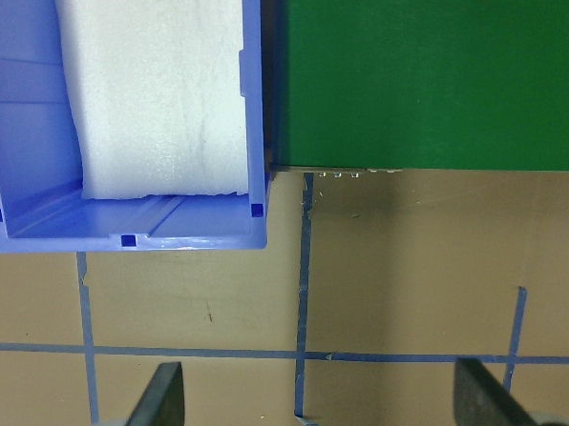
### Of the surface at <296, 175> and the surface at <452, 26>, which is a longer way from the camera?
surface at <296, 175>

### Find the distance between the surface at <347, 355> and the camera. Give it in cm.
50.4

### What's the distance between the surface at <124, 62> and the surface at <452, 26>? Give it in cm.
27.6

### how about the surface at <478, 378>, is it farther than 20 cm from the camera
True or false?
False.

